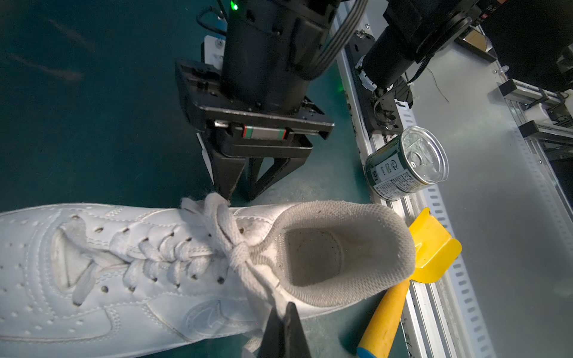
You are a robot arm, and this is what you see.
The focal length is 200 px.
(1) With zero at the image's left edge, would a horizontal ruler reading at the knot exceed one at the shoe?
Solution: yes
(2) If the arm is centered on the shoe and needs to be centered on the knot, does it move left or right in the camera view?
Solution: right
